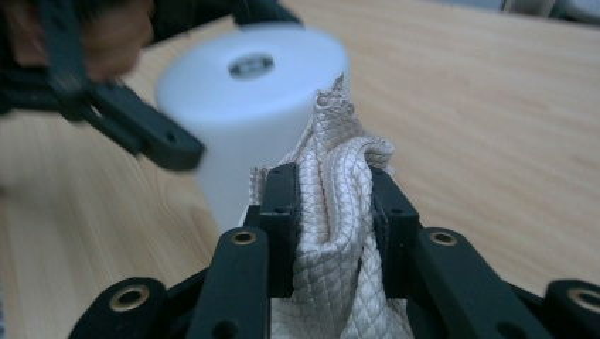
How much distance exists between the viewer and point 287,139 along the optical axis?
102mm

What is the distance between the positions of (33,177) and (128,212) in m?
0.128

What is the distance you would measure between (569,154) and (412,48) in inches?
8.26

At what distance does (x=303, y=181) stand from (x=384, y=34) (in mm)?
381

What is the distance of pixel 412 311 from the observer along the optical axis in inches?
2.82

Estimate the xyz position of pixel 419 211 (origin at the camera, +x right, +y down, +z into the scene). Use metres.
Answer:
(0.082, 0.028, 0.207)

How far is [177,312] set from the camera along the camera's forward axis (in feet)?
0.206

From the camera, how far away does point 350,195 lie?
8.6 centimetres

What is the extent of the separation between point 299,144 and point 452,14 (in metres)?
0.441

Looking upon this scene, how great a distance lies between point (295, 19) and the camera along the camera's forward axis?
16.1 centimetres

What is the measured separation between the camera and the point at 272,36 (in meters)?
0.143

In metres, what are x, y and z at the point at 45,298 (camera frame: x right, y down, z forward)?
(-0.163, 0.083, 0.196)

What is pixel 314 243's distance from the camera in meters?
0.079

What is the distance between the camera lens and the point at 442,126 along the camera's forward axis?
0.868 feet

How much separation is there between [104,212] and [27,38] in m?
0.163

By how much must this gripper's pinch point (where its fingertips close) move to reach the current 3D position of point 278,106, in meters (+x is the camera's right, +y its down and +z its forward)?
(-0.017, -0.032, 0.000)

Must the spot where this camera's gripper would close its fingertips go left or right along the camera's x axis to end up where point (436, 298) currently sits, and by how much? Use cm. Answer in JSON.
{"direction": "right", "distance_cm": 1.7}

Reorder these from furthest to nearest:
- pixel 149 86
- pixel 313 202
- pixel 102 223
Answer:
pixel 149 86
pixel 102 223
pixel 313 202

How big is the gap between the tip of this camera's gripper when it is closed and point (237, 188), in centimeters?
3.2

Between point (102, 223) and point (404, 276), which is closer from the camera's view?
point (404, 276)

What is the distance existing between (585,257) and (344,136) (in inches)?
6.71

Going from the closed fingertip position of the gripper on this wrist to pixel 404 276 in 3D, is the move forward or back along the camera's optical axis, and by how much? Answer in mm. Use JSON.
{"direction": "back", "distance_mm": 35}

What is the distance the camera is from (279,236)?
75 millimetres

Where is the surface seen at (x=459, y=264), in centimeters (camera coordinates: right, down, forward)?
(3.2, 1.9, 6.0)

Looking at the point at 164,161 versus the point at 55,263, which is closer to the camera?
the point at 164,161

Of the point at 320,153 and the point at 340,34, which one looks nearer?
the point at 320,153

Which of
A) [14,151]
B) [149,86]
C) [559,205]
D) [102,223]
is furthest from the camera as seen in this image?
[149,86]
